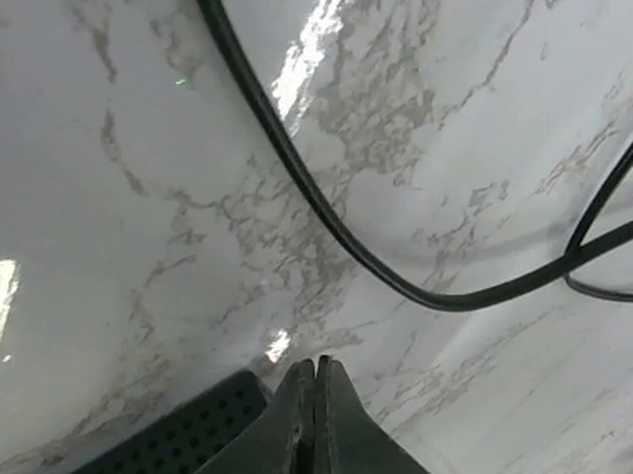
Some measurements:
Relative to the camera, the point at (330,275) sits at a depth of 15.3 cm.
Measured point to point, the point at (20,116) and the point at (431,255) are 10.4 cm apart.
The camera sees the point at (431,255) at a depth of 16.7 cm.
